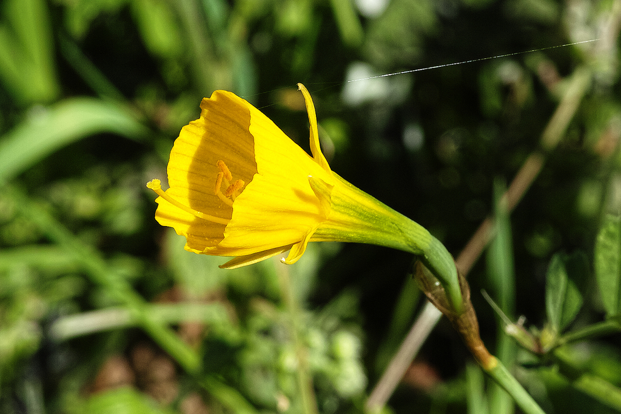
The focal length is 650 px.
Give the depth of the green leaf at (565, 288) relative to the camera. 8.5cm
